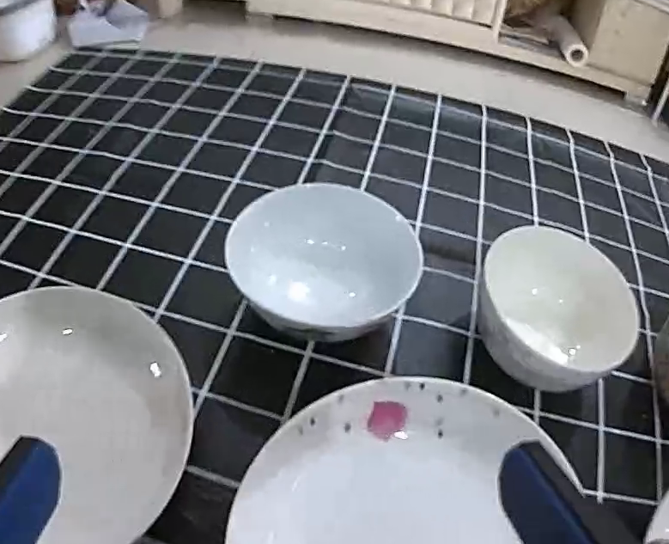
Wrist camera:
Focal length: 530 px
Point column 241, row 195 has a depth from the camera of 15.2 inches.
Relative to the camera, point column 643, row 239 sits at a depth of 16.3 inches.
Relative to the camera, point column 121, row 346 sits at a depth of 10.6 inches.
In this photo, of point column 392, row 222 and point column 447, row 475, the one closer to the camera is point column 447, row 475.
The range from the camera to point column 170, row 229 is 14.0 inches.
